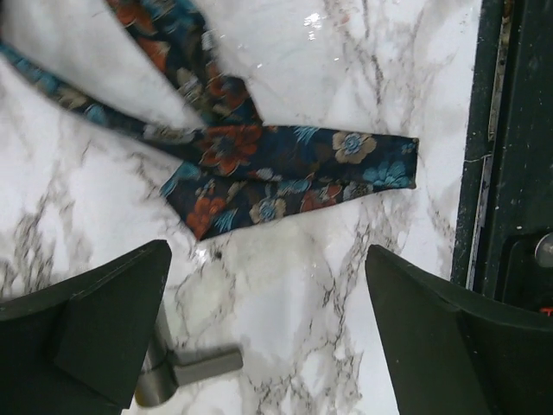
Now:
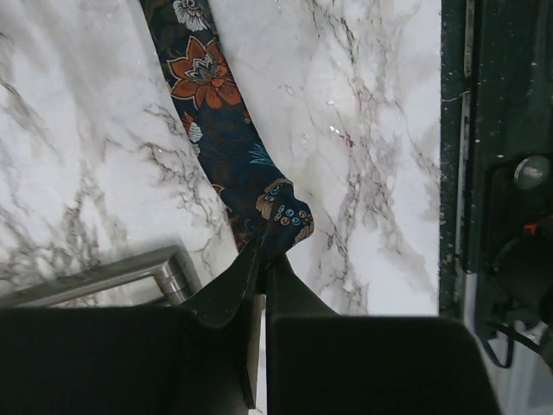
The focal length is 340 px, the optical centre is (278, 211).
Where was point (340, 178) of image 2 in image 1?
[348, 227]
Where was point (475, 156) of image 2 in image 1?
[493, 223]
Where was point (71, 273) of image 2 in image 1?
[10, 294]
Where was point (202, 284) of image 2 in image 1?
[171, 330]
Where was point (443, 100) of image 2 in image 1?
[465, 160]
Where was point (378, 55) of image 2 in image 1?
[406, 100]
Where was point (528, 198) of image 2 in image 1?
[545, 278]
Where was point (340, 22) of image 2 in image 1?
[370, 59]
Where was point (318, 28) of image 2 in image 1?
[347, 61]
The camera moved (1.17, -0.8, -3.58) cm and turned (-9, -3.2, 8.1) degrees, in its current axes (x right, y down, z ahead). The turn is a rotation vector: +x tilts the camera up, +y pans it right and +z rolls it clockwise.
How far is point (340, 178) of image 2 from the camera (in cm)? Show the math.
In image 1: (348, 227)
Lens distortion: small
Without the rotation = (348, 227) rotated by (9, 3.2, -8.1) degrees = (366, 162)
Shift in x = 366 - 340 = 26 px
Pixels from centre = 366 - 278 = 88 px
Depth = (focal length * move right - pixels from centre * move ahead) / shift = (340 * 1.17 - 88 * (-3.58)) / 26 = (397.8 - (-315.04)) / 26 = 712.84 / 26 = 27.4 cm
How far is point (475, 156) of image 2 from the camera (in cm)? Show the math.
In image 1: (493, 223)
Lens distortion: small
Without the rotation = (493, 223) rotated by (9, 3.2, -8.1) degrees = (520, 135)
Shift in x = 520 - 475 = 45 px
Pixels from centre = 520 - 278 = 242 px
Depth = (focal length * move right - pixels from centre * move ahead) / shift = (340 * 1.17 - 242 * (-3.58)) / 45 = (397.8 - (-866.36)) / 45 = 1264.16 / 45 = 28.1 cm
